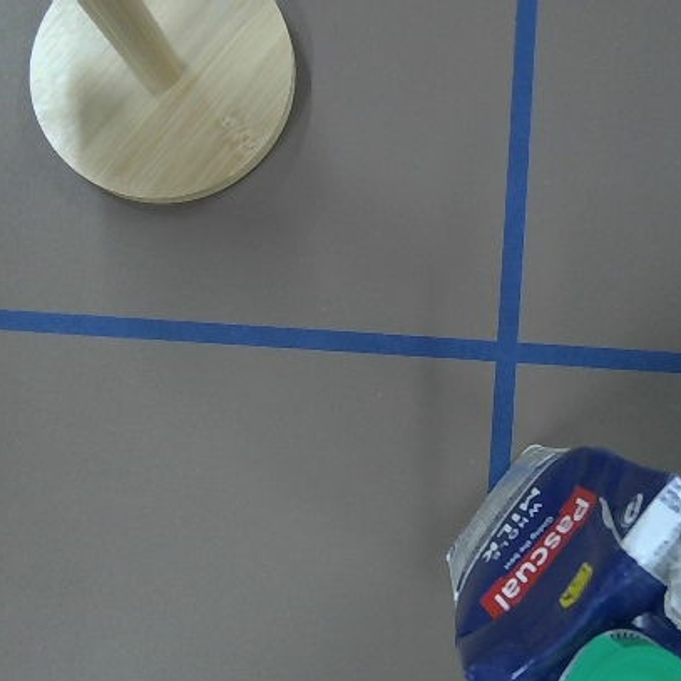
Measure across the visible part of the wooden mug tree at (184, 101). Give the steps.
Real size ≈ 12.2 cm
Edges: (32, 101), (291, 101)
Size in the image = 291 - 32 = 259 px
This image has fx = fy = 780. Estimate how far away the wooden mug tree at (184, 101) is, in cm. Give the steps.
Depth = focal length × real size / size in the image = 780 × 12.2 / 259 = 36.7 cm
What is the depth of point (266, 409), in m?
0.371
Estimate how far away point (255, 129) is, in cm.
36.4
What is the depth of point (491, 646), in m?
0.191
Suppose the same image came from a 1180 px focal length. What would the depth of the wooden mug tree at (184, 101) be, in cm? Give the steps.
Depth = focal length × real size / size in the image = 1180 × 12.2 / 259 = 55.6 cm
